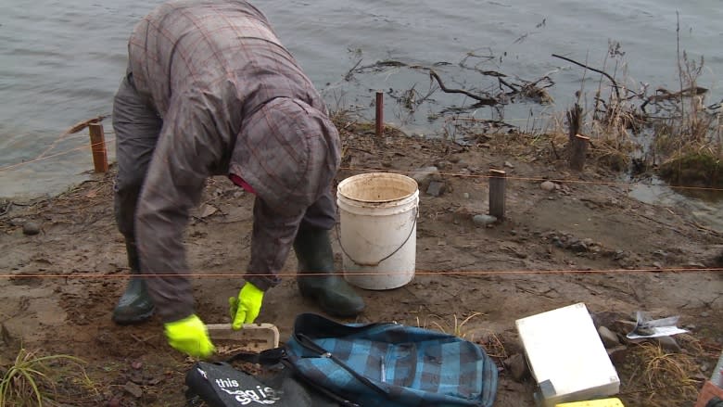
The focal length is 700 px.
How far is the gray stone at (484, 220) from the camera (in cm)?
451.6
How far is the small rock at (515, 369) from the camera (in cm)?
301.4
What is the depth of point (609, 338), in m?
3.070
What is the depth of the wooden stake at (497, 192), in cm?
443.8
